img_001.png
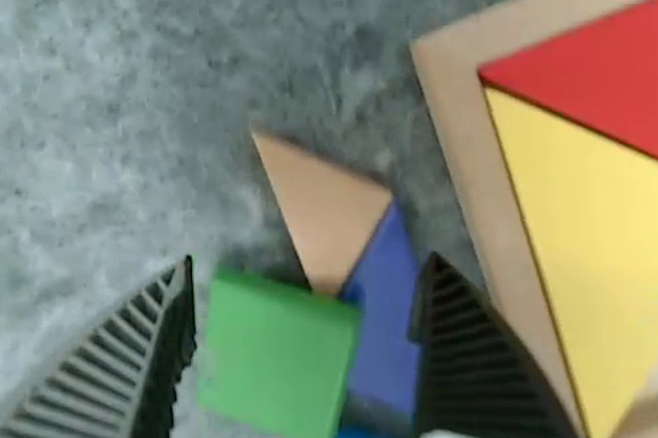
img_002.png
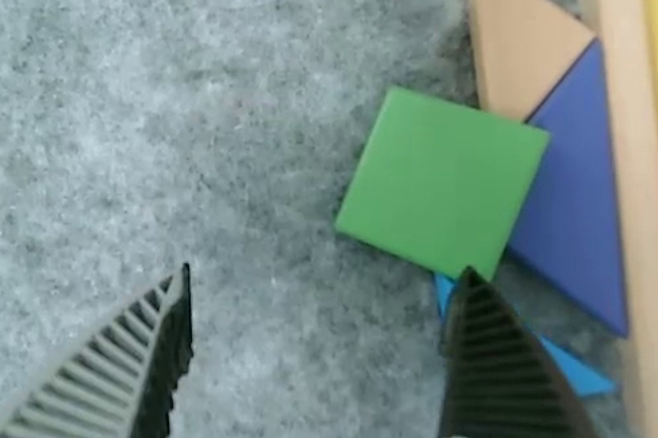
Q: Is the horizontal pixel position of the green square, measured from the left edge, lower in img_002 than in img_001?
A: no
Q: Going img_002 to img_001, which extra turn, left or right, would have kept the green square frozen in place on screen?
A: left
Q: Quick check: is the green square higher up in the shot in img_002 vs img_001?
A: yes
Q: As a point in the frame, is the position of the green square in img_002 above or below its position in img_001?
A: above
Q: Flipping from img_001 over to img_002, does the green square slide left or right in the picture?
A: right
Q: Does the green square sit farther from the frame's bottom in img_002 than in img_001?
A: yes
